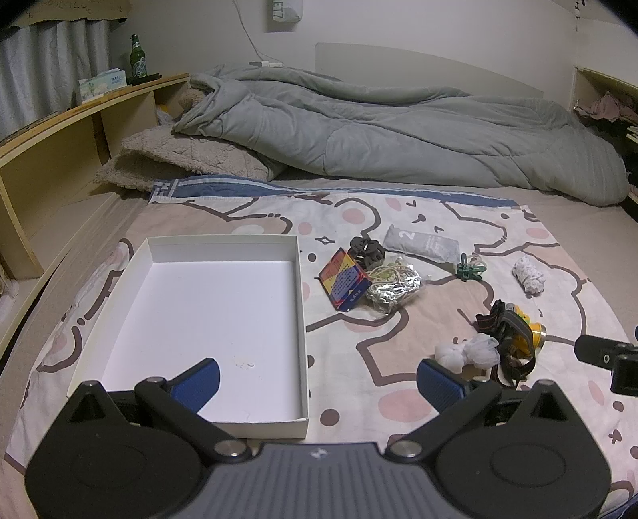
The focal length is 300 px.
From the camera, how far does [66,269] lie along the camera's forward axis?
46.8cm

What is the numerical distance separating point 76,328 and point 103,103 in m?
0.624

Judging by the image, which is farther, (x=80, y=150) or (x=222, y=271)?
(x=80, y=150)

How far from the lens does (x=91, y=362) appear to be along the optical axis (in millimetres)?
273

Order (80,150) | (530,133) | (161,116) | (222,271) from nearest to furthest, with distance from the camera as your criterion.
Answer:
(222,271) < (80,150) < (530,133) < (161,116)

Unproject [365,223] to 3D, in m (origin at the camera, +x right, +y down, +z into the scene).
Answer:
(0.093, -0.073, 0.596)

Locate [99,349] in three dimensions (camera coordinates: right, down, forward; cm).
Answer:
(-28.5, 10.8, 29.7)

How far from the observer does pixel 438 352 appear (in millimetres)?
333

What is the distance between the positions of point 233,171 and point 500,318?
25.62 inches

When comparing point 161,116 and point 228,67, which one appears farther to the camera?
point 161,116

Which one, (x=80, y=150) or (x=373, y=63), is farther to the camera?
(x=373, y=63)

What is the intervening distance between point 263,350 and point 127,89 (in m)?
0.885

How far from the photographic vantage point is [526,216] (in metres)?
0.636

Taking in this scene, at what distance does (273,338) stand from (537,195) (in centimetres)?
99.0

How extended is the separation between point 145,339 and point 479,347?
0.436 m

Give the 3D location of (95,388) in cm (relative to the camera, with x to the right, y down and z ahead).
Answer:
(-7.1, 3.9, 6.8)

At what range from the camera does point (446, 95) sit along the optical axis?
3.366ft

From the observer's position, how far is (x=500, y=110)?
0.954 meters

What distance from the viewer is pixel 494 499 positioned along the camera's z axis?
34 mm

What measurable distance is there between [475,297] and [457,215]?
25.7 centimetres

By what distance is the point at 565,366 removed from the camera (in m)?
0.314

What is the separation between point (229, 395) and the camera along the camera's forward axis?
303 millimetres

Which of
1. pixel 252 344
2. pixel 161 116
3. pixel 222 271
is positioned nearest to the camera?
pixel 252 344
